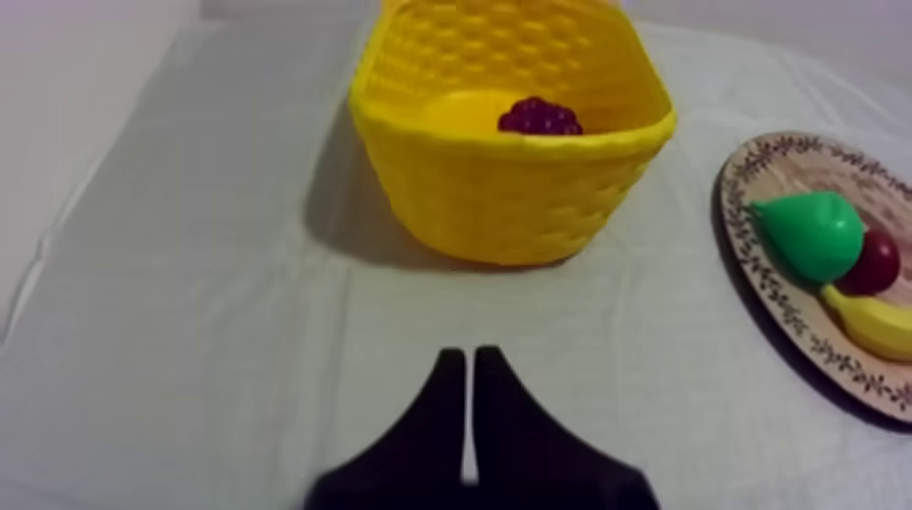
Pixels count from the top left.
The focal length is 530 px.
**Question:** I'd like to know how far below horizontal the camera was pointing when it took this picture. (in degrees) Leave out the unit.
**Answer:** 50

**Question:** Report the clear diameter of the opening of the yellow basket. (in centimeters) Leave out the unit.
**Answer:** 19.6

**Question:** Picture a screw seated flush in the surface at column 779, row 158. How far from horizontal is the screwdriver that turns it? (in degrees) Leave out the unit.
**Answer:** 83

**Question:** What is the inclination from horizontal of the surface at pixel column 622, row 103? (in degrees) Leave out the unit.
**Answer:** 75

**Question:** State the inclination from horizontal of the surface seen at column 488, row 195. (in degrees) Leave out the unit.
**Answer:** 83

